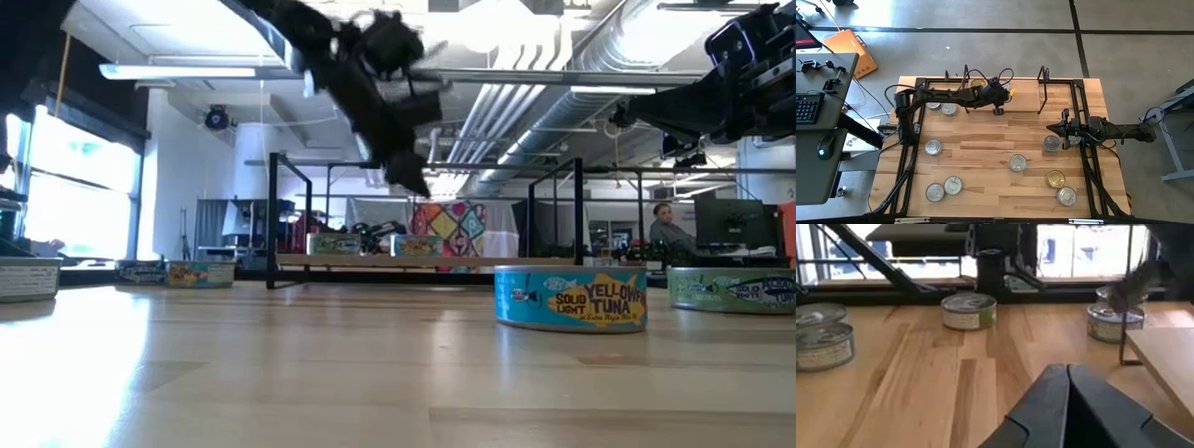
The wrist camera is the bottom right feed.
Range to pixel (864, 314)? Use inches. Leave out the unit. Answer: 29
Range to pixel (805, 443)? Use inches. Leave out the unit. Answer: 16
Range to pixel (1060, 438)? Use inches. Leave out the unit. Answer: 3
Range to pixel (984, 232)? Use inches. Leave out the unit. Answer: 27
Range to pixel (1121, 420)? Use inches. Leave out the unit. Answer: 3
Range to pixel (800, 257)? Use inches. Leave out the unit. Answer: 31
